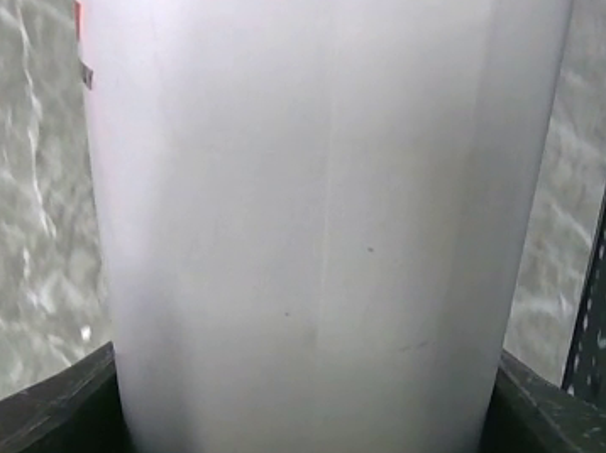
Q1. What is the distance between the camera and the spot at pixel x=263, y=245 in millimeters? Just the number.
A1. 73

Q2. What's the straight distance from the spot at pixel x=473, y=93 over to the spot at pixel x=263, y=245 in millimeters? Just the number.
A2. 28

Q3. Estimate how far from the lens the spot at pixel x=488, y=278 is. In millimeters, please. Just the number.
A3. 81

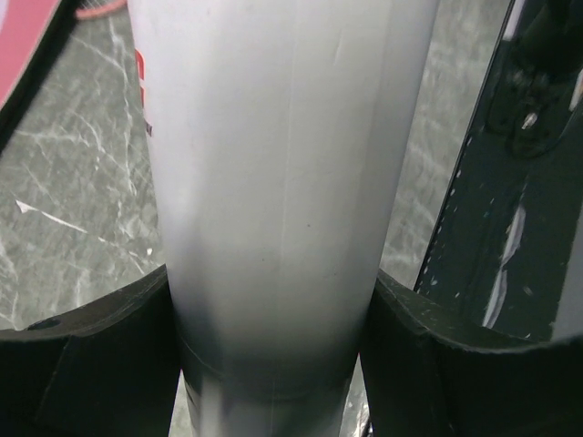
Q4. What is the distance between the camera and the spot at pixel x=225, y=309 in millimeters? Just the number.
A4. 85

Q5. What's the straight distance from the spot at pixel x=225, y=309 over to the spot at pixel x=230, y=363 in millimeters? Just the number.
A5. 17

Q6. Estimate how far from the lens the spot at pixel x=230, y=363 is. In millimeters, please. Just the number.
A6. 92

